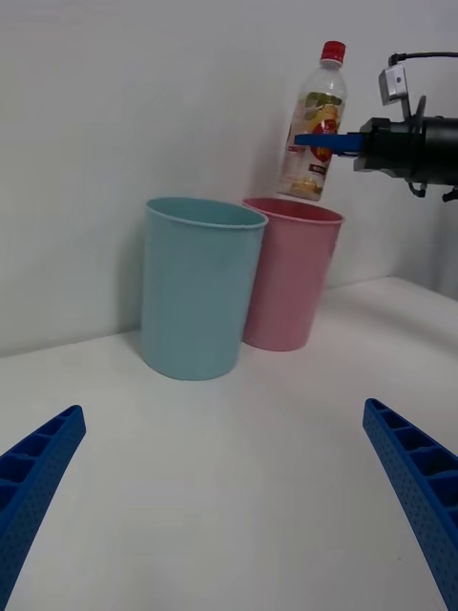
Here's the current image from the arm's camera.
### Locate the blue bin with one point.
column 198, row 286

### Distance of the spot at column 398, row 68 relative to the pink bin at pixel column 289, row 277?
27.4 cm

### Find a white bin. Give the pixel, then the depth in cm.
No white bin visible

### How far does the spot at column 126, row 533 lie from the point of view of this shot?
29.1 cm

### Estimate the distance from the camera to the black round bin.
Not found

### Point to a bottle.
column 311, row 130

